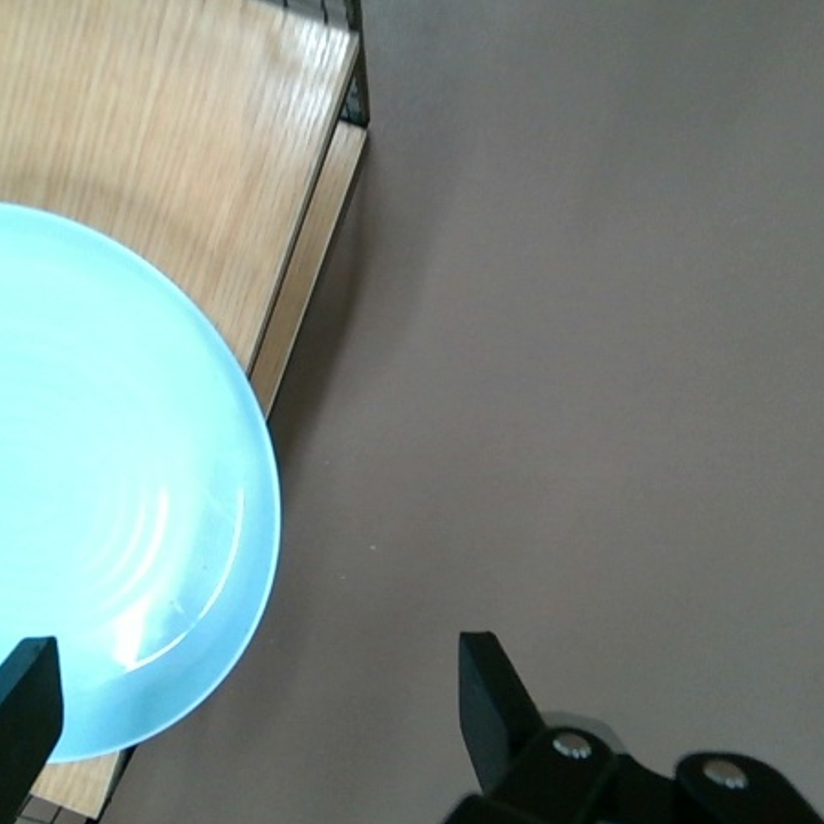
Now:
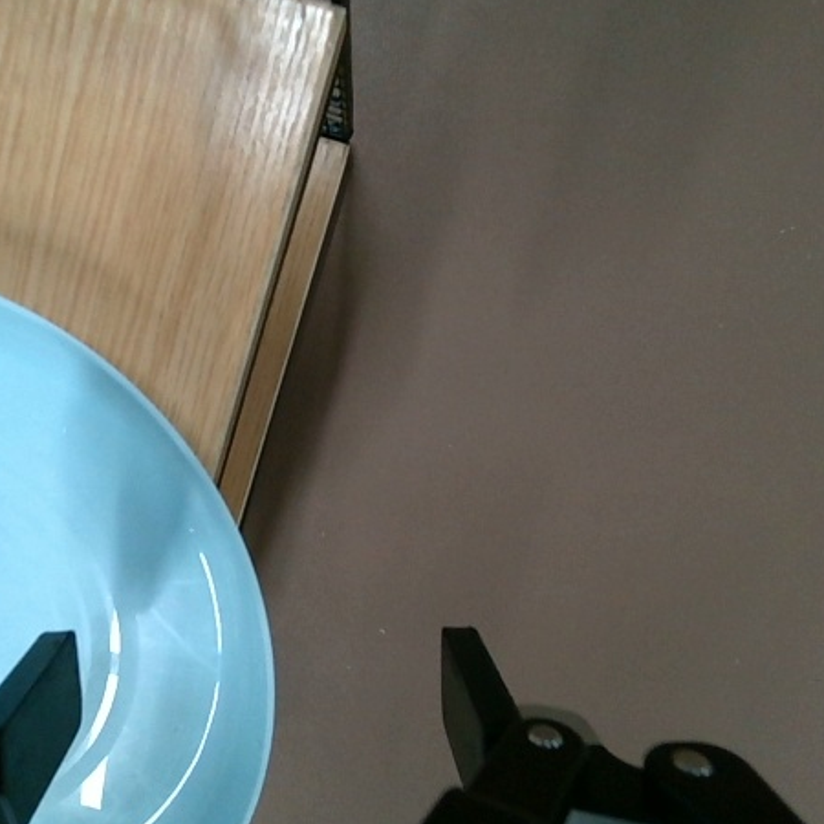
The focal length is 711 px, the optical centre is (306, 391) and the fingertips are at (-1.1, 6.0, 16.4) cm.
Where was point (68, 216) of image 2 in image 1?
[147, 179]
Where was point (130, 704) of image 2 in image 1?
[173, 546]
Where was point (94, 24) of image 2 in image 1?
[174, 38]
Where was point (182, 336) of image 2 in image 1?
[226, 271]
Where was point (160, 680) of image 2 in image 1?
[195, 530]
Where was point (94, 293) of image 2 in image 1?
[163, 236]
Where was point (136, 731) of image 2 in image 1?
[175, 568]
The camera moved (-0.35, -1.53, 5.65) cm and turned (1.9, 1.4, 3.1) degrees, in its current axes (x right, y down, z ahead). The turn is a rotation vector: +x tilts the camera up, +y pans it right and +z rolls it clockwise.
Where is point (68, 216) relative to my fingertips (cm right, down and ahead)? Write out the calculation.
Match in image 1: (147, 179)
Lens distortion: small
Corrected for the turn = (147, 179) rotated by (-1.9, -1.4, -3.1) degrees = (120, 213)
Shift in x = 120 - 68 = 52 px
Pixels from centre = 120 - 306 = -186 px
Depth = (focal length × move right - pixels from centre × move ahead) / shift = (711 × (-0.35) - (-186) × 5.65) / 52 = (-248.85 - (-1050.9)) / 52 = 802.05 / 52 = 15.4 cm
Right of the camera = (x - centre x) × depth / focal length = (68 - 306) × 15.4 / 711 = -5.2 cm
Down from the camera = (y - centre y) × depth / focal length = (216 - 391) × 15.4 / 711 = -3.8 cm
From the fingertips = (right, down, depth) - fingertips = (-5.2, -3.8, 15.4) - (-1.1, 6.0, 16.4) = (-4.1, -9.8, -1.0) cm
Between the fingers? no
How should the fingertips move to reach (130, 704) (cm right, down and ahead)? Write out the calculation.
Match in image 1: (173, 546)
Lens distortion: small
Corrected for the turn = (173, 546) rotated by (-1.9, -1.4, -3.1) degrees = (163, 579)
Shift in y = 579 - 704 = -125 px
Pixels from centre = 579 - 391 = 188 px
Depth = (focal length × move down - pixels from centre × move ahead) / shift = (711 × (-1.53) - 188 × 5.65) / (-125) = (-1087.83 - 1062.2) / (-125) = -2150.03 / (-125) = 17.2 cm
Right of the camera = (x - centre x) × depth / focal length = (130 - 306) × 17.2 / 711 = -4.3 cm
Down from the camera = (y - centre y) × depth / focal length = (704 - 391) × 17.2 / 711 = 7.6 cm
From the fingertips = (right, down, depth) - fingertips = (-4.3, 7.6, 17.2) - (-1.1, 6.0, 16.4) = (-3.2, 1.6, 0.8) cm
Between the fingers? maybe
